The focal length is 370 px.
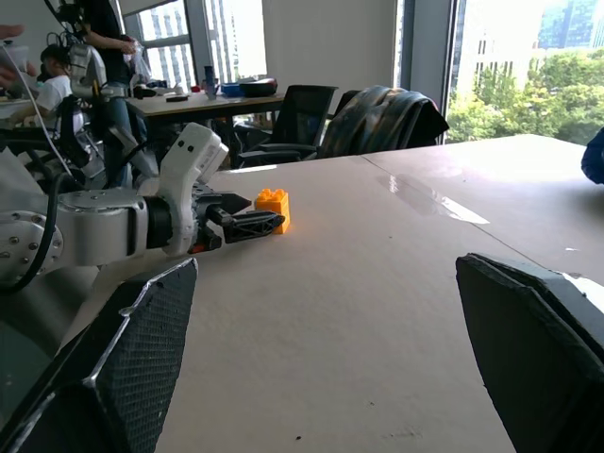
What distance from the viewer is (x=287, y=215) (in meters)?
0.453

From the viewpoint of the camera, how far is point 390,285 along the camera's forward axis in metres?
0.327

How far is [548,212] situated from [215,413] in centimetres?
43.6

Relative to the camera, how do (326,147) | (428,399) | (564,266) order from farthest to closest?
1. (326,147)
2. (564,266)
3. (428,399)

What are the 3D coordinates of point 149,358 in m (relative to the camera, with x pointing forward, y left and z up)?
(0.072, 0.028, -0.025)

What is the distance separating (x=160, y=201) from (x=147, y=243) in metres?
0.040

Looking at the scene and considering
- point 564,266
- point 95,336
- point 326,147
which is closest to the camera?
point 95,336

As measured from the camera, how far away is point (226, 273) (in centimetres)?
35.5

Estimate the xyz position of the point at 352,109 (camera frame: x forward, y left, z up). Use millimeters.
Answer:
(1124, -166, 353)

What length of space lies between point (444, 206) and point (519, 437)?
44.3 cm

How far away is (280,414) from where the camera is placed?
0.215m

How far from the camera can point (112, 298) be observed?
0.237 feet

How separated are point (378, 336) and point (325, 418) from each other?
7.9cm

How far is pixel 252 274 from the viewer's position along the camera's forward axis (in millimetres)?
354

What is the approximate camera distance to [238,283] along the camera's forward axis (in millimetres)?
339

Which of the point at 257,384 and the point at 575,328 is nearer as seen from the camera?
the point at 575,328

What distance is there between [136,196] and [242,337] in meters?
0.159

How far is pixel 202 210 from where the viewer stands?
0.371 metres

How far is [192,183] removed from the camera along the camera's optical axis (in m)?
0.350

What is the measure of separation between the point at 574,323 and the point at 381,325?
0.225 meters

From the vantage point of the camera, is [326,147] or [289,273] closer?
[289,273]

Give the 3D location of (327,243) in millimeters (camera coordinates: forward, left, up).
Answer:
(407, -33, -18)

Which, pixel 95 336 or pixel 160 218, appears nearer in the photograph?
pixel 95 336
